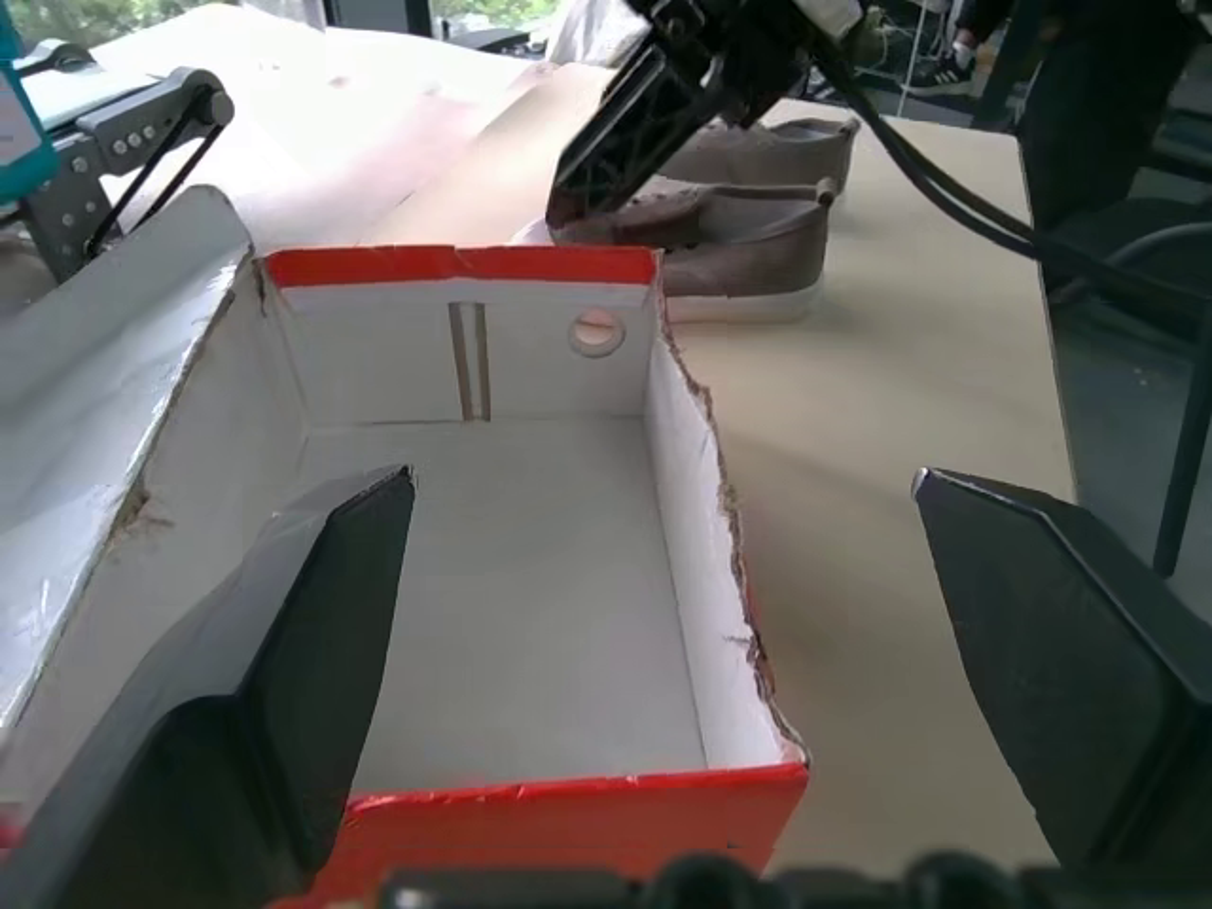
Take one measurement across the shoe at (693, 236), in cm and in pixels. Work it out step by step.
Actual size ~ 7.1 cm
Endpoints: (691, 188), (698, 321)
Size in pixels = sqrt((698 - 691)**2 + (321 - 188)**2) = 133 px
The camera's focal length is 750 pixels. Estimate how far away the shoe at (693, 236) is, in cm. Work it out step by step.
Distance from the camera = focal length * actual size / size in pixels = 750 * 7.1 / 133 = 40.0 cm
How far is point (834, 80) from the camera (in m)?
0.286
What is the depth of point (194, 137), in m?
0.432
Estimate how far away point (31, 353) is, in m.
0.214
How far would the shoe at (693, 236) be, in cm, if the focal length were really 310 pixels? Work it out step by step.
Distance from the camera = focal length * actual size / size in pixels = 310 * 7.1 / 133 = 16.5 cm
